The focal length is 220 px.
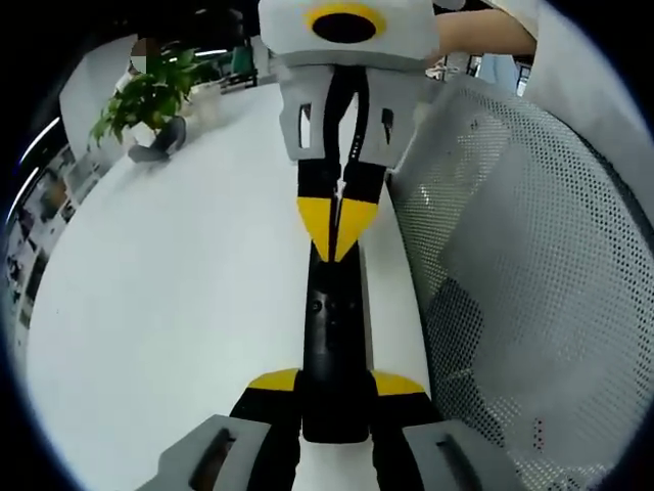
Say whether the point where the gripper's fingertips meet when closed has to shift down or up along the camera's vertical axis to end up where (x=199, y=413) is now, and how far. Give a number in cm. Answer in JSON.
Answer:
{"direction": "down", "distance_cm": 5.6}

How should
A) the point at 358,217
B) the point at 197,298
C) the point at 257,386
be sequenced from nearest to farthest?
the point at 257,386, the point at 358,217, the point at 197,298

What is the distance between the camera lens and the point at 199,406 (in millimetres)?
105

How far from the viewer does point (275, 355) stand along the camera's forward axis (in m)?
0.133

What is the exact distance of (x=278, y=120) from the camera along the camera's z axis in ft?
1.329

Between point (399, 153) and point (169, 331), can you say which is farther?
point (169, 331)

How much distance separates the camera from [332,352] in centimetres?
12.4

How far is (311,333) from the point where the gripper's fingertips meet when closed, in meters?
0.019

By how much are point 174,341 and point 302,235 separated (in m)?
0.150

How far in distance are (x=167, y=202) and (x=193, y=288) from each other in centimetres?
19.3

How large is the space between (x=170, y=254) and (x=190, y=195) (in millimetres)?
108

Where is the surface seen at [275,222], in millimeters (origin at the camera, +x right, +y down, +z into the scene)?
(-62, -41, 203)

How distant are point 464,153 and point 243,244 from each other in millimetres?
216

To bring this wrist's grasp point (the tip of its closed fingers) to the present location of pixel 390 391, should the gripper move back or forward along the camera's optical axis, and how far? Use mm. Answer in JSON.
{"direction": "back", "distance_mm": 43}

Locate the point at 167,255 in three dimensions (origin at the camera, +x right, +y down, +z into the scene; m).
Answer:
(-0.189, -0.010, 0.183)

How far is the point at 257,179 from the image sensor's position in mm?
251

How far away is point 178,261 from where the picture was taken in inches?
7.00

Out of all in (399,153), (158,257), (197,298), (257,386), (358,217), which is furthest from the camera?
(158,257)

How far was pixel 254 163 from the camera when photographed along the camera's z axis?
278 mm

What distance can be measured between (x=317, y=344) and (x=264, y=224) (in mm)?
130

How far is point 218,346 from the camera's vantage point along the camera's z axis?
134 millimetres

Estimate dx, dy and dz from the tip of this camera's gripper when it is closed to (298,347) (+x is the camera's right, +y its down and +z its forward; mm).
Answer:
(-24, 5, 13)

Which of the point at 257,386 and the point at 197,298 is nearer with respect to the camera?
the point at 257,386

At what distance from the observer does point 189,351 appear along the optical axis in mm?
129

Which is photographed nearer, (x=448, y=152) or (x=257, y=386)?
(x=257, y=386)

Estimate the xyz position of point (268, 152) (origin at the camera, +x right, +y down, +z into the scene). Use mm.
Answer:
(-112, -176, 296)

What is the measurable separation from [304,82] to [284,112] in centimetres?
2.2
